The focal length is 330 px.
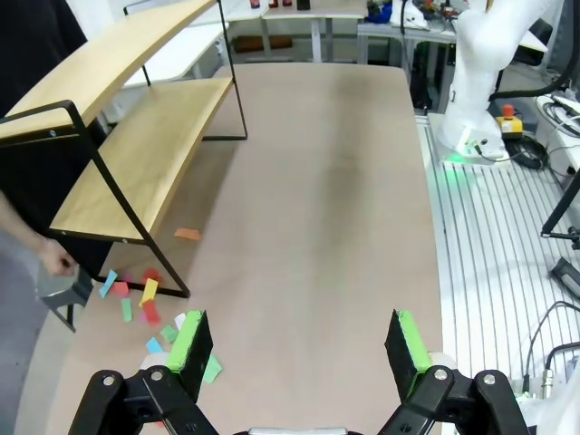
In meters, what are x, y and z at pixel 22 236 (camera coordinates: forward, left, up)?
(0.602, 0.658, -0.033)

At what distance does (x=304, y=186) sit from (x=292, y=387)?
37.0cm

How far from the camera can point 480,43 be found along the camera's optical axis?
1.930 ft

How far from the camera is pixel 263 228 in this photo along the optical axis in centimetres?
57.8

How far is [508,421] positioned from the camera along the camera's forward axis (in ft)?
0.208

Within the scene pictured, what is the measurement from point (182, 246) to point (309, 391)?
0.330 m

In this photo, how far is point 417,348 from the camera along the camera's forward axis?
0.348ft

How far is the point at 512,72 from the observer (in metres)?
2.290

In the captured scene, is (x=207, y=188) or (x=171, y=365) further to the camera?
(x=207, y=188)

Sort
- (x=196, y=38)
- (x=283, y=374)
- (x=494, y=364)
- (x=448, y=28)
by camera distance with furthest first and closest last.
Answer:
(x=448, y=28)
(x=196, y=38)
(x=494, y=364)
(x=283, y=374)

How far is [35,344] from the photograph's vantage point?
4.363ft

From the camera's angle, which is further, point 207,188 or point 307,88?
point 307,88

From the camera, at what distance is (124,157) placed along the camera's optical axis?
0.485 meters

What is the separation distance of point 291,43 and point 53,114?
11.290ft

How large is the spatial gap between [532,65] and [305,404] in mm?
2303

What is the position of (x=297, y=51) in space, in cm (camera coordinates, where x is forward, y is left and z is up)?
(324.6, -4.2, 187.2)

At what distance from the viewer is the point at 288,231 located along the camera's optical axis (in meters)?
0.570

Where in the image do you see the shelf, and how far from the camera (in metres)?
(128, 154), 0.488 metres
